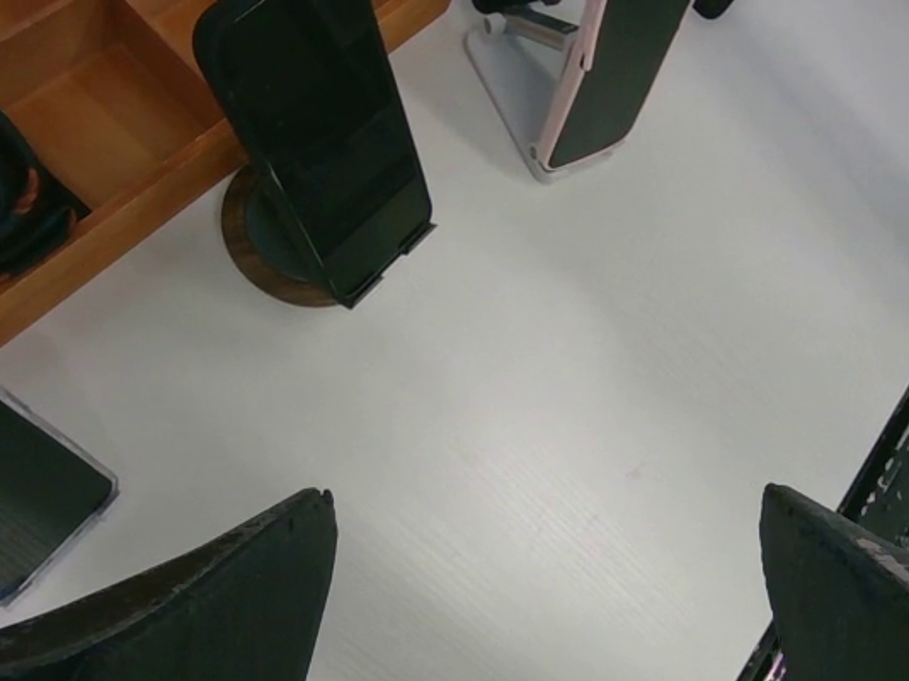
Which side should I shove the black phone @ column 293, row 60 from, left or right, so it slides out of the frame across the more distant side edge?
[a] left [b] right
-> [a]
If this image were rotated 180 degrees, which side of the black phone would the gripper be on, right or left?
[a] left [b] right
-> [a]
